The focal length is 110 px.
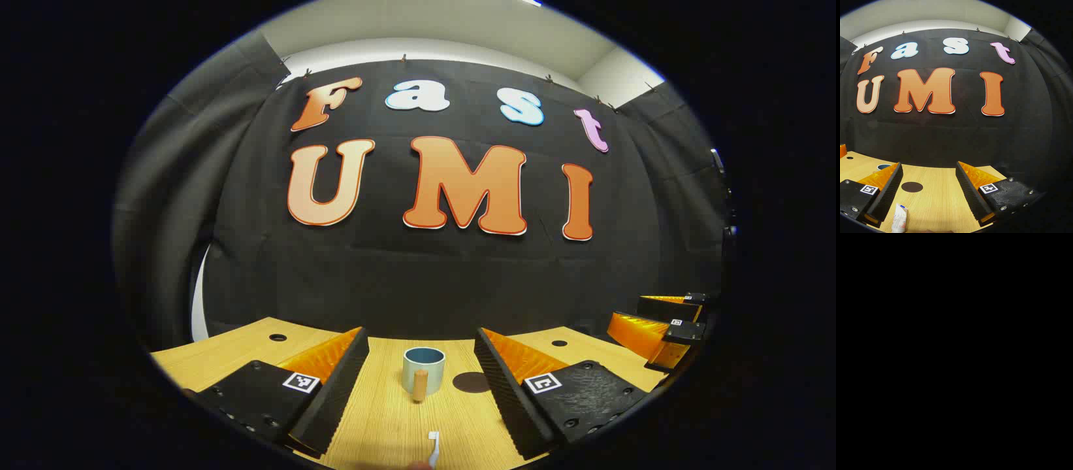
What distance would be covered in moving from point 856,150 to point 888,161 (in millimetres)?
329

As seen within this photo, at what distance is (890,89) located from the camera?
0.516 metres

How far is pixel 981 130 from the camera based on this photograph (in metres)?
0.552

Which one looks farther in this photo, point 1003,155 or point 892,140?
point 1003,155

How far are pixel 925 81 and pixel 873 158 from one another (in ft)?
2.287

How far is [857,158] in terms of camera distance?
1.325ft

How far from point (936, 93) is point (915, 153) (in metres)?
0.404

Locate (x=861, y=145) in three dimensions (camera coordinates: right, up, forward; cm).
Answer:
(-68.5, -25.3, 48.9)

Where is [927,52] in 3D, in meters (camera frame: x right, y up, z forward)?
(-0.153, 0.483, 0.549)

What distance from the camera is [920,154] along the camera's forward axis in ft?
1.764

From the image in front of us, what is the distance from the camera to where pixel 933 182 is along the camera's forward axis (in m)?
0.376

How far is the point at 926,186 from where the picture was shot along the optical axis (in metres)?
0.330

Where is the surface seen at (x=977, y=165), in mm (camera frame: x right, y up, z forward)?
(155, -338, 575)

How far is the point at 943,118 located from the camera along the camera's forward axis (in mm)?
536

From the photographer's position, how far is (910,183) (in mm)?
327

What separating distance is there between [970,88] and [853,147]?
98.3 centimetres

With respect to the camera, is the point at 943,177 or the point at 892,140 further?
the point at 892,140

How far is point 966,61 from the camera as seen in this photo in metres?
0.557

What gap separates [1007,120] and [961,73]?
1.305 feet

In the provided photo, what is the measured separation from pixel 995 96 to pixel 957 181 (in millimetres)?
531
